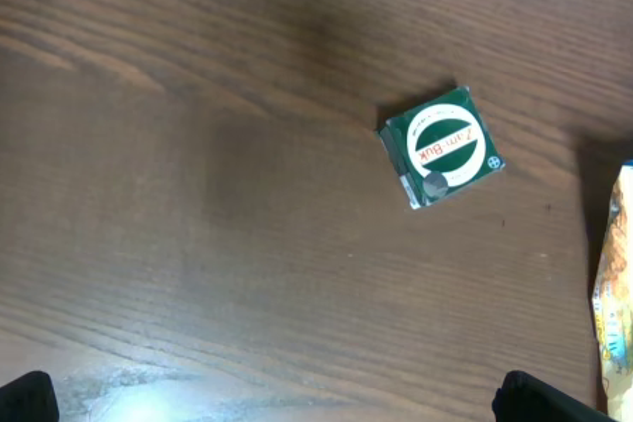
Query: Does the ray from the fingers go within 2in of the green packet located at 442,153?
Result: No.
